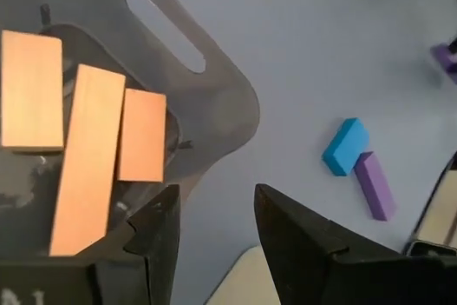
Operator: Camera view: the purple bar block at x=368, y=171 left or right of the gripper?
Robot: right
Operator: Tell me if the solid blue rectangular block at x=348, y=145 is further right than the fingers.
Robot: yes
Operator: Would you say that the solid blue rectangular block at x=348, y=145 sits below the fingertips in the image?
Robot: no
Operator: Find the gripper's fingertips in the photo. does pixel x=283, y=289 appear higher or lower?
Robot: lower
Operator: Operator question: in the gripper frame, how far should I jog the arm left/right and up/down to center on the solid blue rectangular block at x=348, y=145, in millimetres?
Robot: right 149 mm and down 36 mm
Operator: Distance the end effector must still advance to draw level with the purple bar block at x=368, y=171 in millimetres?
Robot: roughly 175 mm
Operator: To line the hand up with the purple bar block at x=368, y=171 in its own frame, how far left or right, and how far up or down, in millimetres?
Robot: right 178 mm and down 66 mm
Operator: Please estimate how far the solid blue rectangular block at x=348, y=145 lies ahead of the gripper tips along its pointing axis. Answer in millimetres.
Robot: roughly 174 mm
